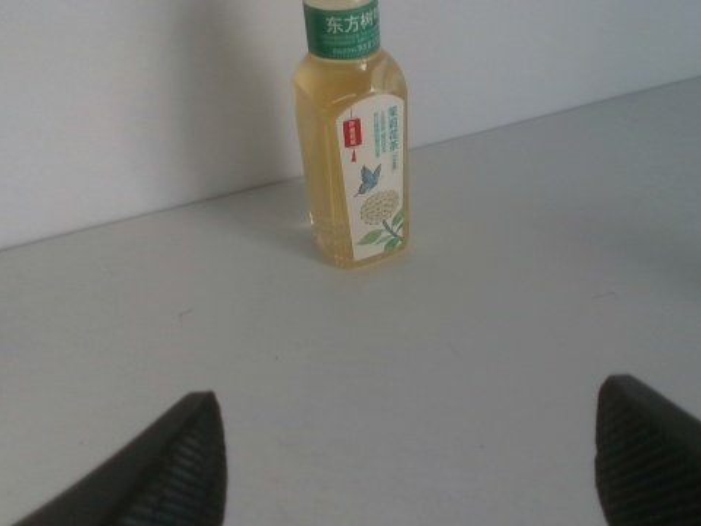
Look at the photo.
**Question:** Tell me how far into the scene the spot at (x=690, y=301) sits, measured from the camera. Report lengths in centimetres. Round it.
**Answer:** 41 centimetres

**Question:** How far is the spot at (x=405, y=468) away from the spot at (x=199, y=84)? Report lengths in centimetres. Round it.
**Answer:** 30 centimetres

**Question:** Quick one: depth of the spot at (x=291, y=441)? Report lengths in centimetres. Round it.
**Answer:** 36 centimetres

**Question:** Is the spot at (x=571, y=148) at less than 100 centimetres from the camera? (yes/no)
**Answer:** yes

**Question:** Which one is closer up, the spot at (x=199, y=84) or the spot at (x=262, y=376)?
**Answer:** the spot at (x=262, y=376)

